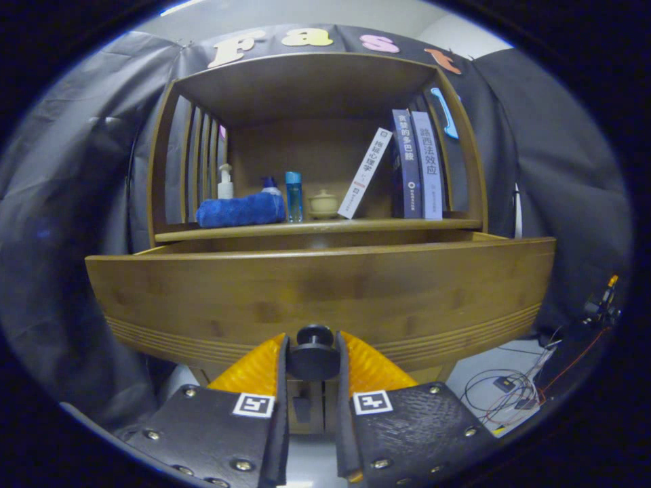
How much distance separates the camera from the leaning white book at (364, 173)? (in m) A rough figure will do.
0.45 m
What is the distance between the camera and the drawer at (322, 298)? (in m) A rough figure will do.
0.16 m
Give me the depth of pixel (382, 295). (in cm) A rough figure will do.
16 cm
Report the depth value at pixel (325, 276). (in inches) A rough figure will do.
6 in
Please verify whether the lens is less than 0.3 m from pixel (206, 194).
no
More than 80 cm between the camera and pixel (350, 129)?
no
